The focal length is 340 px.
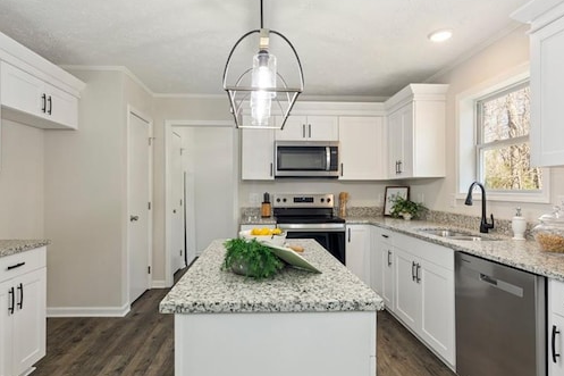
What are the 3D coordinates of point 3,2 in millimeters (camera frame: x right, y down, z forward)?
(-1781, -1182, 2086)

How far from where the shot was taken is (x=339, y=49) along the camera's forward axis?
2.88m

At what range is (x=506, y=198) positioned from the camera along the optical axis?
260cm

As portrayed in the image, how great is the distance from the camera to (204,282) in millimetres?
1321

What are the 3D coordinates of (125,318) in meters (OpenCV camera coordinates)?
(-1.53, 1.27, 3.21)

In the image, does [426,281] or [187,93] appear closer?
[426,281]

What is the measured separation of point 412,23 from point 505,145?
4.15ft

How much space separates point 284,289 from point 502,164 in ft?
8.09

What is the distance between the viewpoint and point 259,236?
1.68m

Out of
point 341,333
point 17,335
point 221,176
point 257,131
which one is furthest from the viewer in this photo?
point 221,176

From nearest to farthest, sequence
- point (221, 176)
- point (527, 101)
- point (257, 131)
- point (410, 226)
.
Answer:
1. point (527, 101)
2. point (410, 226)
3. point (257, 131)
4. point (221, 176)

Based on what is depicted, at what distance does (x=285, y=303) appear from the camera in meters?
1.10

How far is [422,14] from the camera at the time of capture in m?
2.31

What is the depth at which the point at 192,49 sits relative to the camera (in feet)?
9.26

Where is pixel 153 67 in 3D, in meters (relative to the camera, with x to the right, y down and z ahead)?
(-1.26, -1.18, 3.25)

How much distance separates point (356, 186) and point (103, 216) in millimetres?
2968

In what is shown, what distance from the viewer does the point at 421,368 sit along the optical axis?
2.37 metres

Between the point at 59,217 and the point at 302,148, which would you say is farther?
the point at 302,148

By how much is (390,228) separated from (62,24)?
124 inches

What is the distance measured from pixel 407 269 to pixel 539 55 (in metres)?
1.78

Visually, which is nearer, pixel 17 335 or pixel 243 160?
pixel 17 335

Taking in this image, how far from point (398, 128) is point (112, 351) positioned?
3.47 m

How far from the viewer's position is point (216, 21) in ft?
7.67
